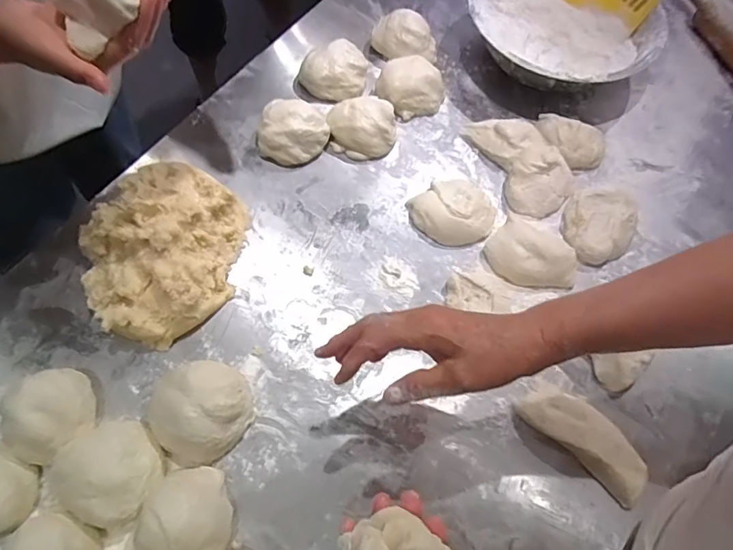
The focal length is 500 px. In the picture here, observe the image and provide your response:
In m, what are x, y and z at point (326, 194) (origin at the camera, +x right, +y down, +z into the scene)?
(-0.054, -0.109, 0.672)

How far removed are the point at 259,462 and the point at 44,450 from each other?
8.15 inches

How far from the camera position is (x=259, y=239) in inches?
25.02

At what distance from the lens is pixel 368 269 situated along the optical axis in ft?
2.050

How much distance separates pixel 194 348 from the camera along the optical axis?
0.571 meters

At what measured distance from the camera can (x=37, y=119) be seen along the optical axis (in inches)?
23.22

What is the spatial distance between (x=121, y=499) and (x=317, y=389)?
0.212 m

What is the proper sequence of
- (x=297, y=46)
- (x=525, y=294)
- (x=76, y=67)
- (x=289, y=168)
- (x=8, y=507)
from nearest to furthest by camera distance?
(x=76, y=67), (x=8, y=507), (x=525, y=294), (x=289, y=168), (x=297, y=46)

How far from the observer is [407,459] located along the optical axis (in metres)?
0.532

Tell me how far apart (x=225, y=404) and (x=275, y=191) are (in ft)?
0.972

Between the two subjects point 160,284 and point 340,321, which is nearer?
point 160,284

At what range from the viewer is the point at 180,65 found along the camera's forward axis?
1.814 meters

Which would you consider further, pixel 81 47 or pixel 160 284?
pixel 160 284

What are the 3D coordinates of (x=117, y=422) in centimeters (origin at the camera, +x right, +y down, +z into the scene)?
(-26.1, 15.5, 52.1)

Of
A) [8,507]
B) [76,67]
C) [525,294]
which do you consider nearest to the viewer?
[76,67]

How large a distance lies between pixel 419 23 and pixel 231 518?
702 millimetres

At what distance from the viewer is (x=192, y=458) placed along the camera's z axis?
506 mm

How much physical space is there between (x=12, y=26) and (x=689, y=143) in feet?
2.748

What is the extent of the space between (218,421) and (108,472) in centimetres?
10.6

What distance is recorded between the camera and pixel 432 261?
63.6cm

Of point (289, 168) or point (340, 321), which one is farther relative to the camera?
point (289, 168)

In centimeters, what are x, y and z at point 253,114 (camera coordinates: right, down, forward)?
(-16.4, -23.2, 72.0)

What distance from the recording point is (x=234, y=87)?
0.742 metres
